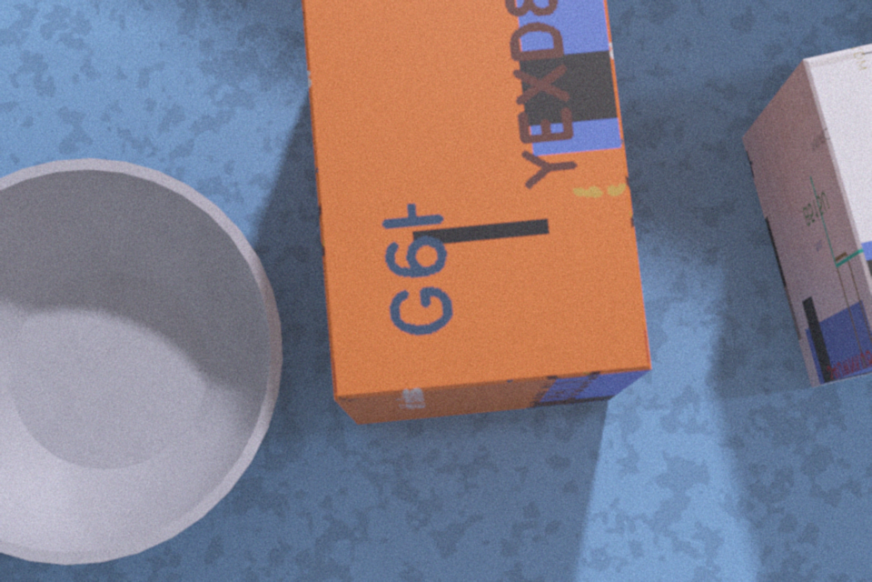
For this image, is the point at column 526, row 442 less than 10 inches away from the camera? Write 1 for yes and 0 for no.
0
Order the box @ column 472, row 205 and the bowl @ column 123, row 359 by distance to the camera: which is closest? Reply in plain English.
Should be the box.
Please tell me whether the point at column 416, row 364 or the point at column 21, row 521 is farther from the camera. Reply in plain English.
I'd go with the point at column 21, row 521.
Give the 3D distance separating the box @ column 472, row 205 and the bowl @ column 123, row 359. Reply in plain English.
Around 5 inches, point to point.
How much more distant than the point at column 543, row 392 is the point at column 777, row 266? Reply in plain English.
About 2 inches.
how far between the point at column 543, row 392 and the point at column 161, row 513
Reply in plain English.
~4 inches
